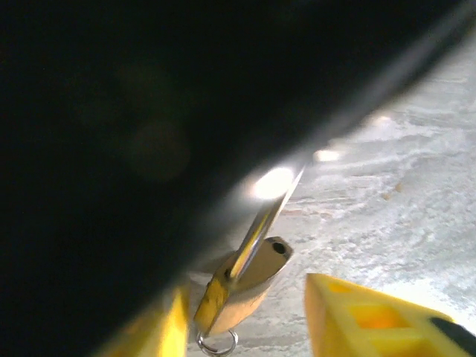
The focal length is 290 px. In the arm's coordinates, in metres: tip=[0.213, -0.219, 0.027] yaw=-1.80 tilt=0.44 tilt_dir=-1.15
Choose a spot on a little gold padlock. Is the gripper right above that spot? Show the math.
Little gold padlock: pixel (249, 286)
Where the gripper would land: (245, 288)
Gap right in the image ≈ 0.001 m
Gap up in the image ≈ 0.002 m
Image right, in the arm's axes = (cos(yaw), sin(yaw)) = (cos(-1.80), sin(-1.80)) = (-0.227, -0.974)
Image up, in the arm's axes = (-sin(yaw), cos(yaw)) = (0.974, -0.227)
Move = gap right * image right + gap up * image up = 0.001 * (-0.227, -0.974) + 0.002 * (0.974, -0.227) = (0.002, -0.001) m
New position = tip + move = (0.213, -0.219) + (0.002, -0.001) = (0.215, -0.220) m
Distance to move = sqrt(0.002^2 + (-0.001)^2) = 0.002 m
Lined up (within 0.02 m)? 0.002 < 0.02, so yes
